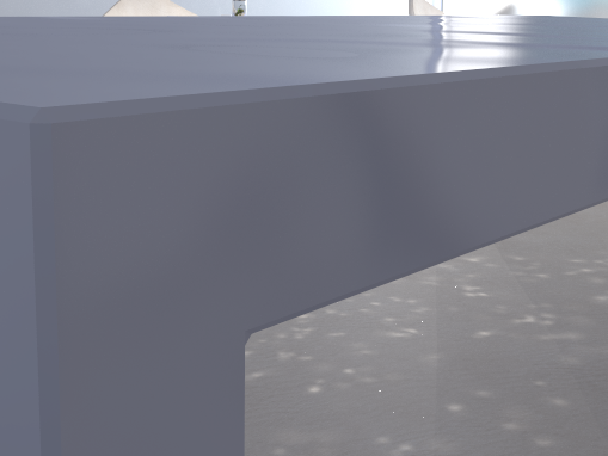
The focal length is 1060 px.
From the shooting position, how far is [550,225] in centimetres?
172

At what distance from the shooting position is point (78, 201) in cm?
23

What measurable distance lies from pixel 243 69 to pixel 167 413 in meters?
0.12

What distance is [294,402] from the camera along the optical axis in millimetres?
963

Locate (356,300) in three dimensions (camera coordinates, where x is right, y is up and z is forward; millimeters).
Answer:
(62, -85, 1245)

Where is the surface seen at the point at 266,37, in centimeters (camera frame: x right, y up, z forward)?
(-2, 10, 53)

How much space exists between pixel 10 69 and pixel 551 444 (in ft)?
2.23

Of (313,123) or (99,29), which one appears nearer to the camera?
(313,123)

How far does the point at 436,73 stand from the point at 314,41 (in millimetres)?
180

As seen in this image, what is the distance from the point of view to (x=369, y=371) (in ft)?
3.37

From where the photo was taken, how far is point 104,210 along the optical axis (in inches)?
9.4

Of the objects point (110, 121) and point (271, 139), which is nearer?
point (110, 121)

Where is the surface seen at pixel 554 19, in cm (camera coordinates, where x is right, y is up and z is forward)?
(26, 22, 108)

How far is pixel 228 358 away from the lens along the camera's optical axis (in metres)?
0.28

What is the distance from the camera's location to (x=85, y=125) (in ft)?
0.76

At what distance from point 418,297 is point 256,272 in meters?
1.00

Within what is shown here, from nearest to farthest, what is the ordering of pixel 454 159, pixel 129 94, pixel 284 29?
pixel 129 94
pixel 454 159
pixel 284 29

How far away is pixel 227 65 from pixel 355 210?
0.07 metres

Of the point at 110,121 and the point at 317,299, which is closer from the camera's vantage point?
the point at 110,121

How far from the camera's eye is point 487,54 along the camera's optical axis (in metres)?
0.45

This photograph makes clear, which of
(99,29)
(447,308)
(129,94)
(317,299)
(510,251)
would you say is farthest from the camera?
(510,251)

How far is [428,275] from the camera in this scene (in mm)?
1383

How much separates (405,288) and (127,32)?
2.68 feet
